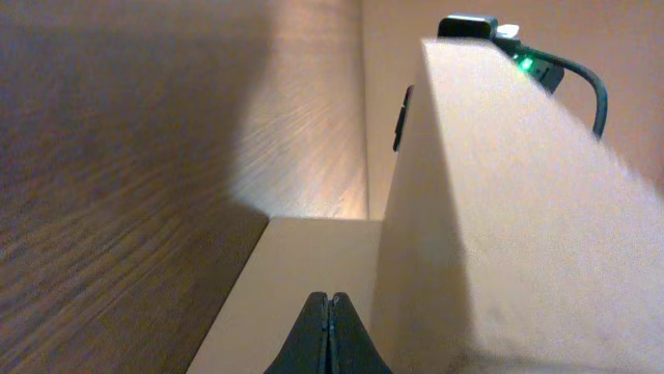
> Along the optical axis, what's the offset from the surface at (60,135) to the surface at (340,269)? Measure in centimeters. Round it.
13
> Of the surface at (142,244) and the surface at (95,128), which sits deeper in the scene?
surface at (142,244)
> From where the camera stands, is the surface at (139,117) or the surface at (98,334) closer?
surface at (98,334)
> Say whether the surface at (254,114) is located less than 10 centimeters from the camera that shot this. Yes or no?
No.
